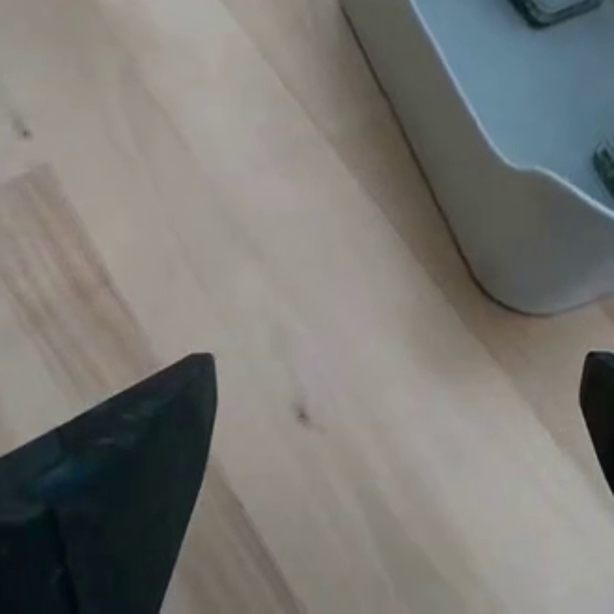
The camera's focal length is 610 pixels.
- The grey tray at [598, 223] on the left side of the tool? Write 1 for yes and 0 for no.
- 0
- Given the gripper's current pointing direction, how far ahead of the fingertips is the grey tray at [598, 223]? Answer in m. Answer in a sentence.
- For the fingertips to be even with the grey tray at [598, 223], the arm must advance 0.041 m.
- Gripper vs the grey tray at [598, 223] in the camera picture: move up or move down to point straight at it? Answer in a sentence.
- Seen from the hand camera, aiming at the grey tray at [598, 223] calls for a shift up.
